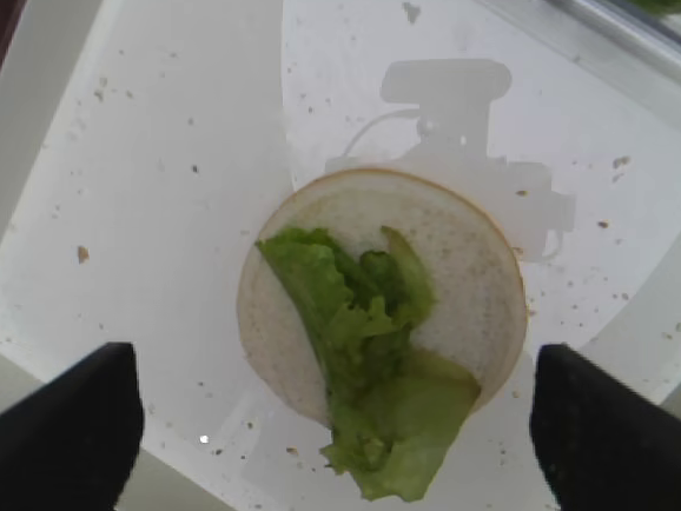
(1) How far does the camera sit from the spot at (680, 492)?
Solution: 7.3 centimeters.
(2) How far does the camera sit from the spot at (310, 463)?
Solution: 23.2 centimeters.
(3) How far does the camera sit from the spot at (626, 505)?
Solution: 8.7 centimeters.
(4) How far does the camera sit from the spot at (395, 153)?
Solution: 19.2 centimeters.
